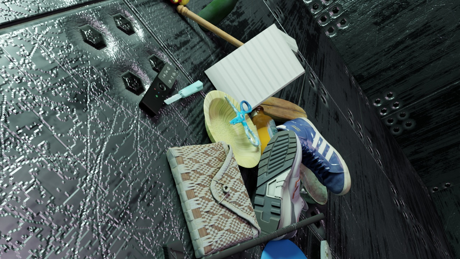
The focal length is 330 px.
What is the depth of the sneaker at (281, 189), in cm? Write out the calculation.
Opposite edges: (278, 132), (283, 228)
True span across the view ~ 20.8 cm
Span in pixels = sqrt((283 - 278)**2 + (228 - 132)**2) = 96 px
Distance = focal length * true span / span in pixels = 330 * 20.8 / 96 = 71.5 cm
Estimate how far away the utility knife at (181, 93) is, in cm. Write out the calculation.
Opposite edges: (165, 103), (202, 83)
True span across the view ~ 8.7 cm
Span in pixels = sqrt((202 - 165)**2 + (103 - 83)**2) = 42 px
Distance = focal length * true span / span in pixels = 330 * 8.7 / 42 = 68.4 cm
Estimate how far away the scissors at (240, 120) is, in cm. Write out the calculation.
Opposite edges: (225, 96), (257, 146)
True span across the view ~ 13.7 cm
Span in pixels = sqrt((257 - 225)**2 + (146 - 96)**2) = 59 px
Distance = focal length * true span / span in pixels = 330 * 13.7 / 59 = 76.6 cm
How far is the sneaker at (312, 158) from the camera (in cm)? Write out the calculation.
Opposite edges: (286, 121), (348, 191)
True span across the view ~ 23.5 cm
Span in pixels = sqrt((348 - 286)**2 + (191 - 121)**2) = 94 px
Distance = focal length * true span / span in pixels = 330 * 23.5 / 94 = 82.5 cm
